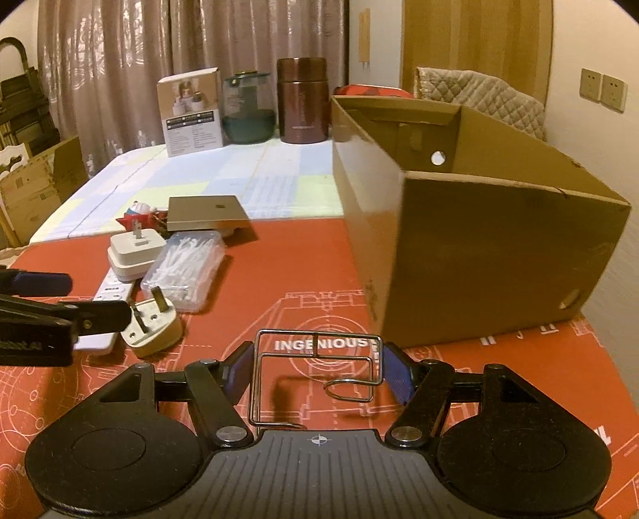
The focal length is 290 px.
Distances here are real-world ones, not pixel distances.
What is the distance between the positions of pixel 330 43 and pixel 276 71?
0.31m

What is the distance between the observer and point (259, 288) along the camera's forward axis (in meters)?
0.26

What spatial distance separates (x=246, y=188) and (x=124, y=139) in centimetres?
152.5

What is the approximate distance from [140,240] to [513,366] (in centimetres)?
35.5

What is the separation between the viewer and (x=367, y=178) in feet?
0.64

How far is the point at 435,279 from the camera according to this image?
6.45 inches

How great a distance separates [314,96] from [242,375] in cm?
59.4

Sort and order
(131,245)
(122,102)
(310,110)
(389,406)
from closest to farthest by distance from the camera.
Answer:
(389,406) < (131,245) < (310,110) < (122,102)

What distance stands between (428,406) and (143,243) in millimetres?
290

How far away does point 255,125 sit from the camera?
1.916ft

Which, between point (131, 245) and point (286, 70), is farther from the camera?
point (286, 70)

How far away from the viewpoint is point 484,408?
0.06 metres

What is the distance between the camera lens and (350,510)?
3.7 centimetres

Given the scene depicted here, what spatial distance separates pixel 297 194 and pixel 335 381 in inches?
11.18

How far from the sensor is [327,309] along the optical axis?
0.24m

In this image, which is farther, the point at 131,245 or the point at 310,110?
the point at 310,110

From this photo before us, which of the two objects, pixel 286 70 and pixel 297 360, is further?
pixel 286 70

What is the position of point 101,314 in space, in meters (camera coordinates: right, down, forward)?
(-0.120, 0.021, 0.133)

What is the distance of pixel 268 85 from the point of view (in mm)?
552

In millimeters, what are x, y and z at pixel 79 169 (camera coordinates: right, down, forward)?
(-1046, -470, 935)

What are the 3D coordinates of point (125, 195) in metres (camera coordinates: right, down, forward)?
(-0.346, -0.144, 0.441)

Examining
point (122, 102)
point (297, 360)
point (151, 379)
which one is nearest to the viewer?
point (151, 379)

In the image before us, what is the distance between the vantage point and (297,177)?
0.45 metres
